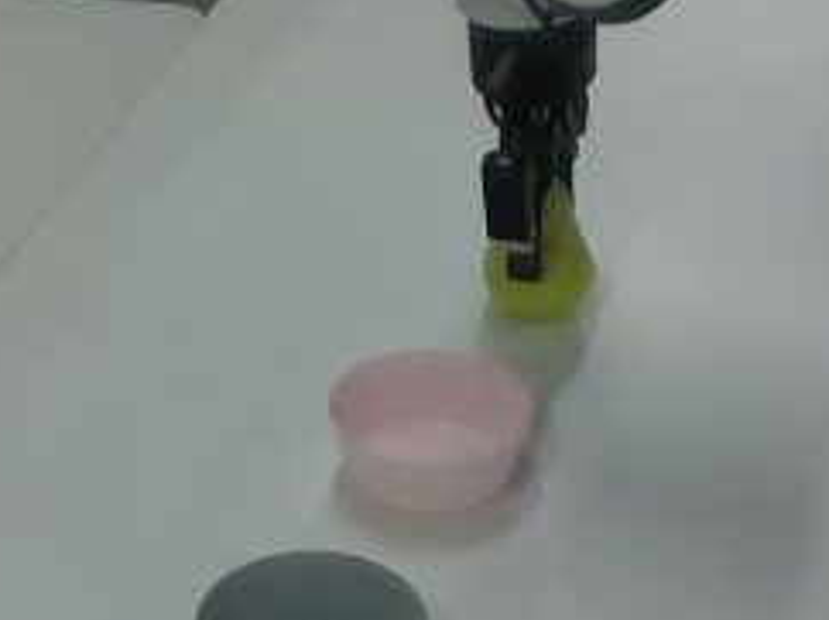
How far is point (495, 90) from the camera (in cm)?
123.1
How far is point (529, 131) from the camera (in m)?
1.234
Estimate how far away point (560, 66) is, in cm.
121.0
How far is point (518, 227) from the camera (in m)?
1.253
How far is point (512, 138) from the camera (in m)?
1.238
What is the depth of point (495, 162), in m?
1.225
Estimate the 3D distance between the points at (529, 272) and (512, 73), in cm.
13.3
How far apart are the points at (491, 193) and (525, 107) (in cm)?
5.3
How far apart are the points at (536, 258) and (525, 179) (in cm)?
7.9
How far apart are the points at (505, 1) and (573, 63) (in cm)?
6.3
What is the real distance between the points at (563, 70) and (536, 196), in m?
0.084
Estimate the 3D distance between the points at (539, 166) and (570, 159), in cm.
7.2
